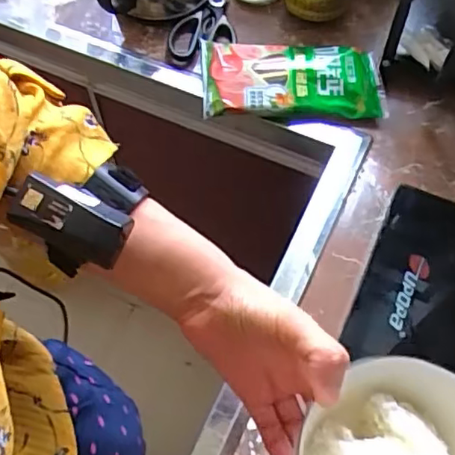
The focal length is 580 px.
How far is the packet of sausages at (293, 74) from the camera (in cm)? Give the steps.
Edge pixels: (201, 78), (381, 81)
Real size: about 21.4 cm
Size in pixels = sqrt((381 - 201)^2 + (81 - 78)^2) = 180 px
Distance from the camera = focal length * real size / size in pixels = 580 * 21.4 / 180 = 69.0 cm
